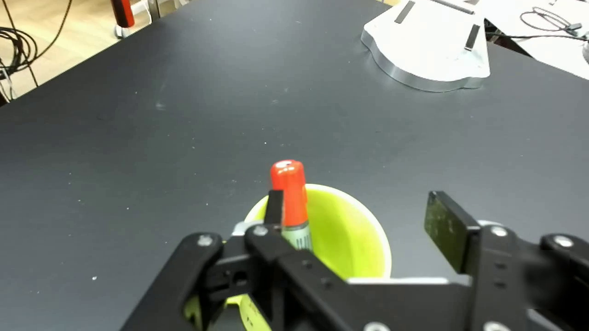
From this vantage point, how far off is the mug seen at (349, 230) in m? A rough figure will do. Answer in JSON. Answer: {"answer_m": 0.20}
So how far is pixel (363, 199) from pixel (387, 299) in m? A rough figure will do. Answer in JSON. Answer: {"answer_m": 0.25}
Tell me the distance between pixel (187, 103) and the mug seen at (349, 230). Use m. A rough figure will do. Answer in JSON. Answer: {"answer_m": 0.26}
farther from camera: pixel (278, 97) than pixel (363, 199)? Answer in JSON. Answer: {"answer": true}
